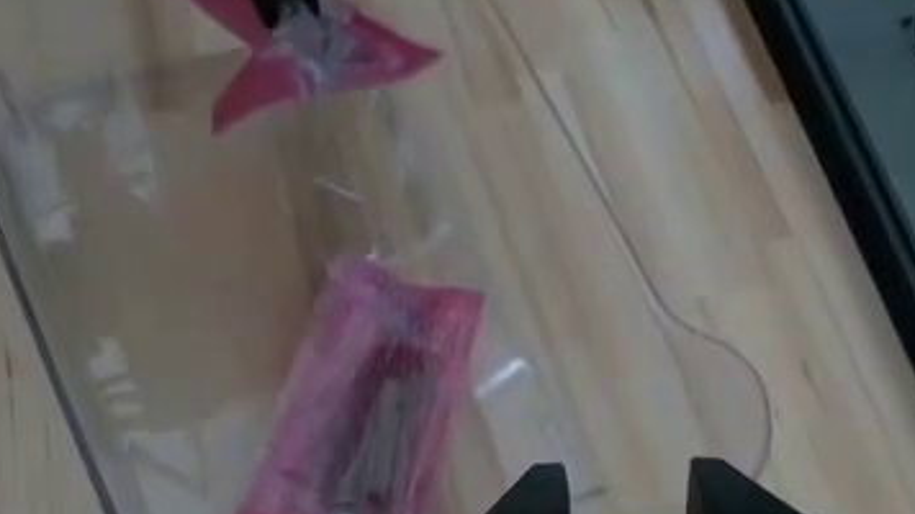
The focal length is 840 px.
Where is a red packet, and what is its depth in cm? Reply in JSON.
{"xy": [340, 497], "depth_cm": 29.2}
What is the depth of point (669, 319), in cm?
36.8
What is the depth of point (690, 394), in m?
0.358
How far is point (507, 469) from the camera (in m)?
0.317
